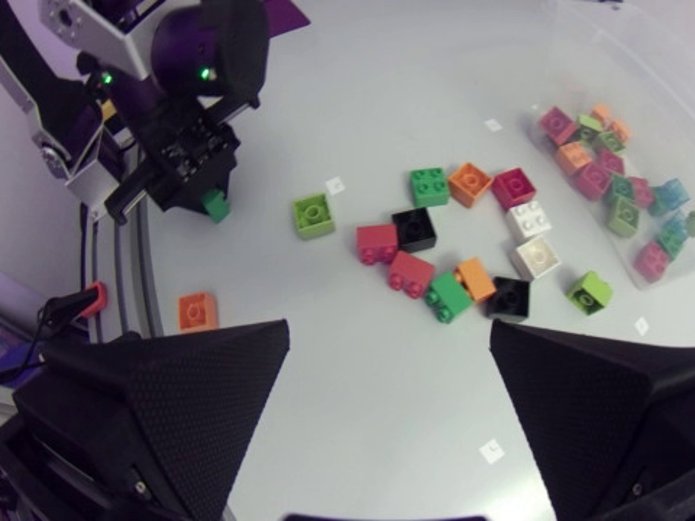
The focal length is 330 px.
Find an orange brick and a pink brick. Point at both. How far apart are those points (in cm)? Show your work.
Orange brick: at (469, 181), depth ≈ 30.9 cm
Pink brick: at (514, 190), depth ≈ 29.8 cm
Difference in the image plane ≈ 4.3 cm
Depth difference = 30.9 − 29.8 = 1.1 cm
Distance = √(difference in the image plane² + depth difference²) = √(4.3² + 1.1²) = 4.4 cm
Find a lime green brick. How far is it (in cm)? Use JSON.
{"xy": [591, 291], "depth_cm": 24.2}
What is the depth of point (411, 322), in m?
0.265
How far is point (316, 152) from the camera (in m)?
0.342
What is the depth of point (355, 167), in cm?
33.3
